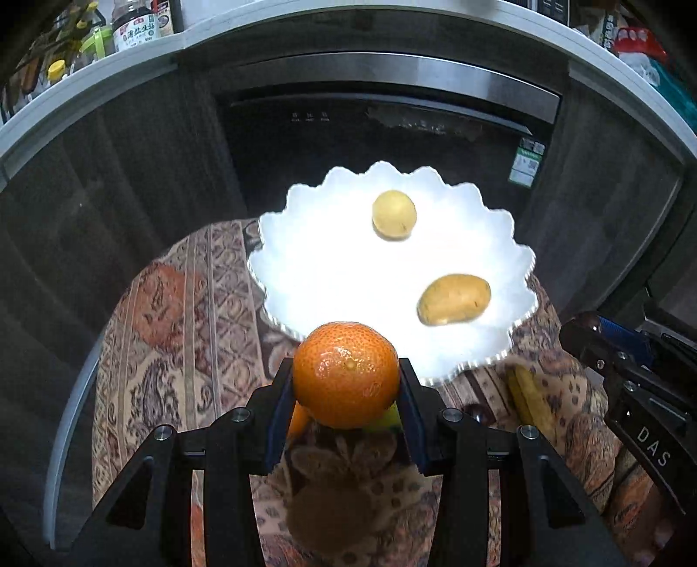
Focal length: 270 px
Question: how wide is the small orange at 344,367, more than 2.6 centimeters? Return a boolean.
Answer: true

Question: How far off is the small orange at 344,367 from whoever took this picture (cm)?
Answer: approximately 9.4 centimeters

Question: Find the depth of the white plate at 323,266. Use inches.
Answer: approximately 11.6 inches

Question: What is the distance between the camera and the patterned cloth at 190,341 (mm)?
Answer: approximately 260 millimeters

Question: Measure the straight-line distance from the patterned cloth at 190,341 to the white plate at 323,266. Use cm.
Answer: approximately 17.4 centimeters

